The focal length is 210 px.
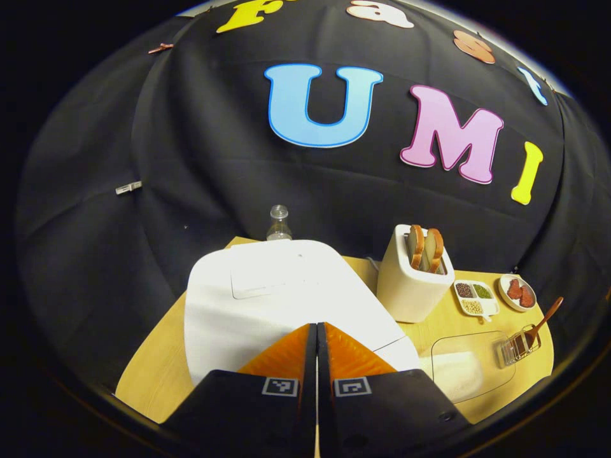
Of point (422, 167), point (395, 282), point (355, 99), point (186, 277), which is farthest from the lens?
point (186, 277)

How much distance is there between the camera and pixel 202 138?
1.625 feet

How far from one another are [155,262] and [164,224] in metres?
0.18

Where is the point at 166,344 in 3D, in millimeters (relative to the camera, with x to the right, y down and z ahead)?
(-280, 256, 268)

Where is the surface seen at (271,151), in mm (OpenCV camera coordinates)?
(-96, -247, 526)

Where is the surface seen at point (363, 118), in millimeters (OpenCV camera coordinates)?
(150, -334, 450)

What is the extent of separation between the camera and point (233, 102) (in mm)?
452

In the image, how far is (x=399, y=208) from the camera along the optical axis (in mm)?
555

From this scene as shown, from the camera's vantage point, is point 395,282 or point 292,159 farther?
point 292,159

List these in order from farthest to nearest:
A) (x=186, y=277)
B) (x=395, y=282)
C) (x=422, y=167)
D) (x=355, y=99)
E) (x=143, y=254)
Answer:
(x=186, y=277) > (x=143, y=254) > (x=422, y=167) > (x=355, y=99) > (x=395, y=282)

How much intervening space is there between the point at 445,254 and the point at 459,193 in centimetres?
28.2

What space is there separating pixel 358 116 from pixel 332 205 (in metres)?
0.30

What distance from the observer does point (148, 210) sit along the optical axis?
0.58 m

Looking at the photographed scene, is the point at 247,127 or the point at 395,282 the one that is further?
the point at 247,127

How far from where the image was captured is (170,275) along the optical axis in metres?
0.68

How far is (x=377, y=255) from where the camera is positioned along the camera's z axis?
63.3 centimetres

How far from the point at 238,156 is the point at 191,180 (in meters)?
0.20

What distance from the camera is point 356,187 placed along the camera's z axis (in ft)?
1.79

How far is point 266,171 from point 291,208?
0.14m

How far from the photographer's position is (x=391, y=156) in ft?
1.61

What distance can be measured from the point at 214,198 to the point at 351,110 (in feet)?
1.65

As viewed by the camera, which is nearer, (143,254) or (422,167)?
(422,167)

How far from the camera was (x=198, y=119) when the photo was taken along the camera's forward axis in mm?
466
